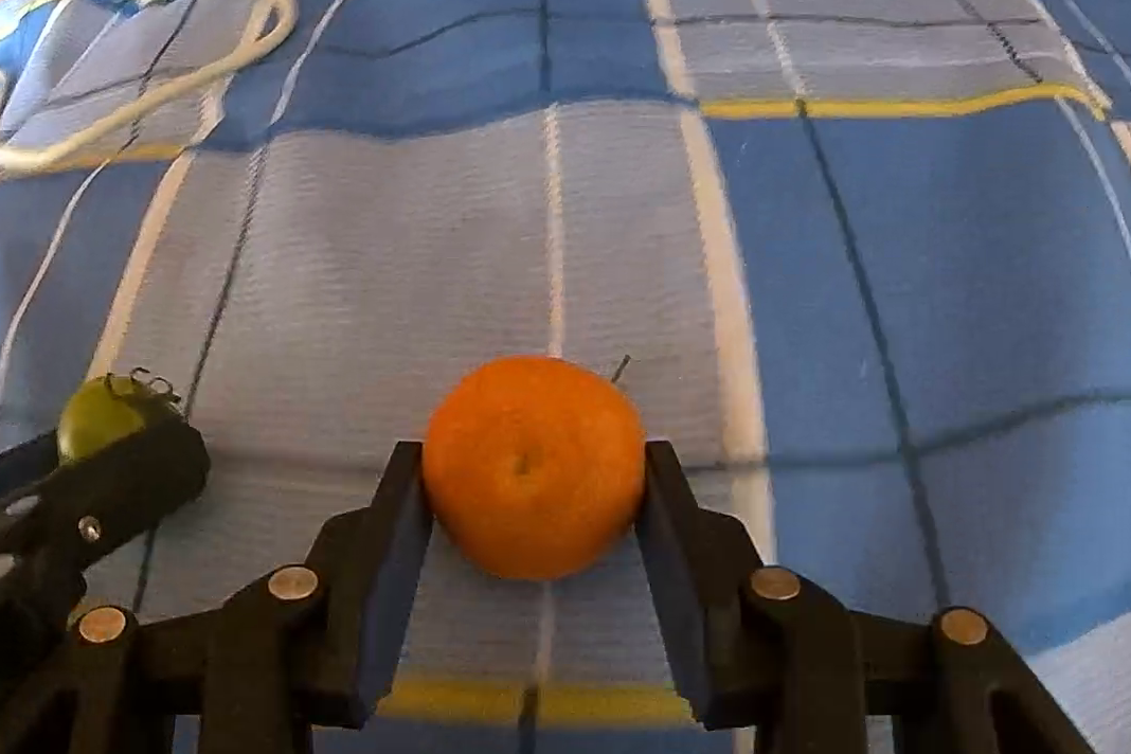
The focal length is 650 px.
What's the distance between the orange at (531,451) and the green fruit at (107,408)?
In the real scene, the orange at (531,451) and the green fruit at (107,408) are separated by 9.5 centimeters, point to point.

gripper aperture needed for the orange at (531,451)?
The width of the orange at (531,451) is 3.7 centimeters.

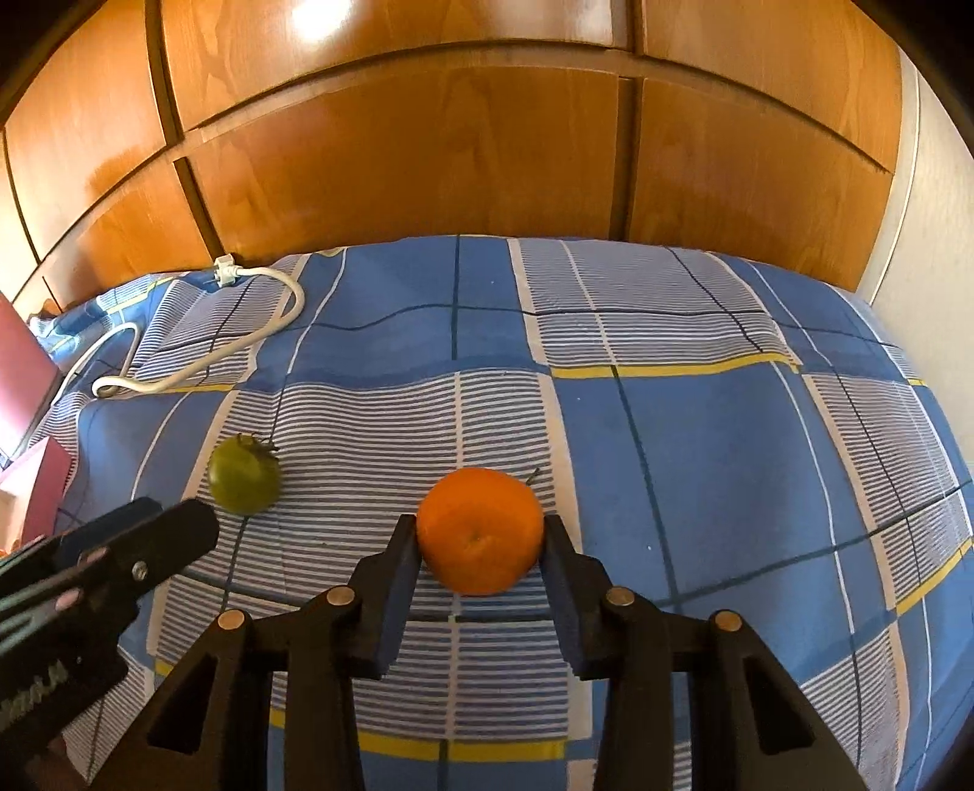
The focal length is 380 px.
What's the distance between the bedspread at (728,432) and the orange at (478,522)?
In the real scene, the bedspread at (728,432) and the orange at (478,522) are separated by 12.4 centimeters, point to point.

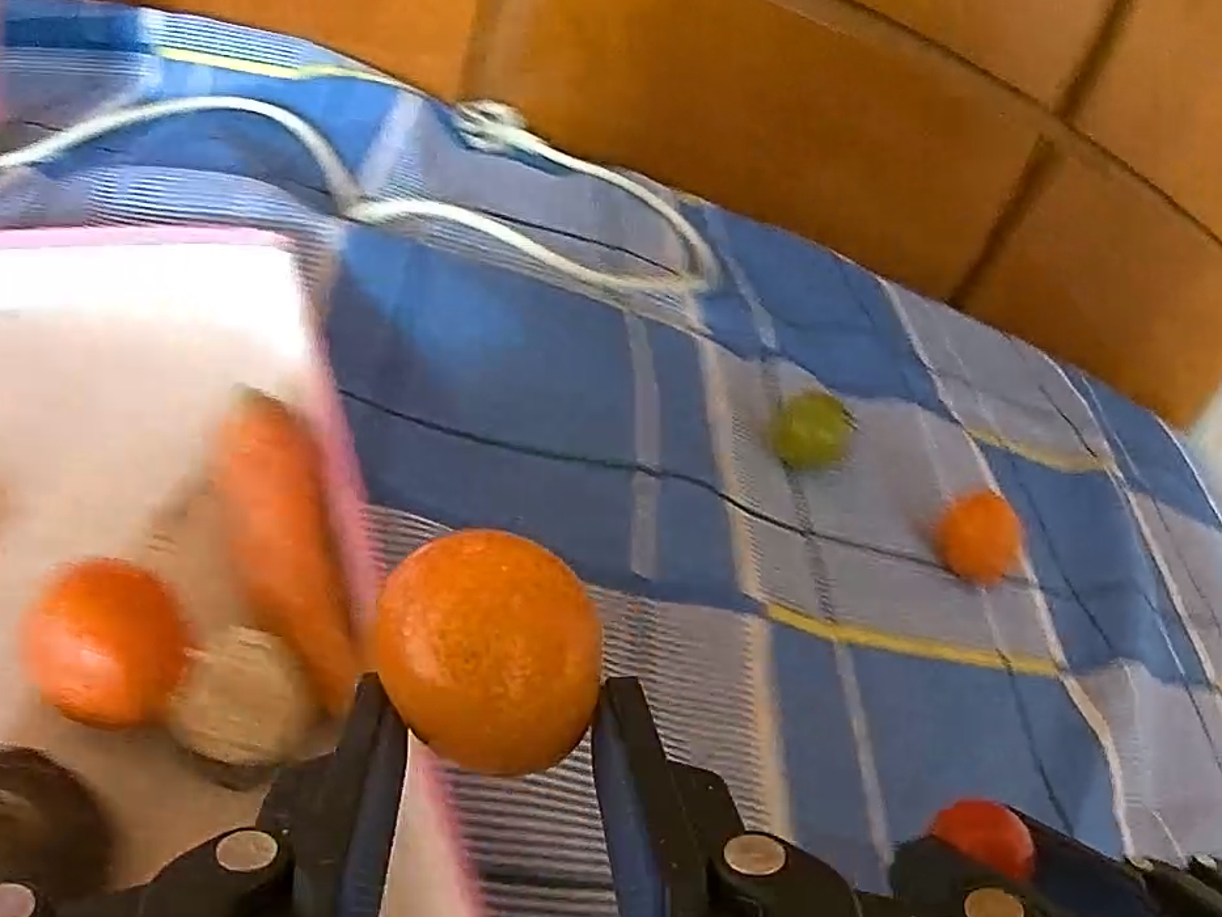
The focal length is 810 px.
What's the distance between the blue checked bedspread at (1130,693) and the large orange at (490,639)?
In the real scene, the blue checked bedspread at (1130,693) and the large orange at (490,639) are separated by 36.0 centimeters, point to point.

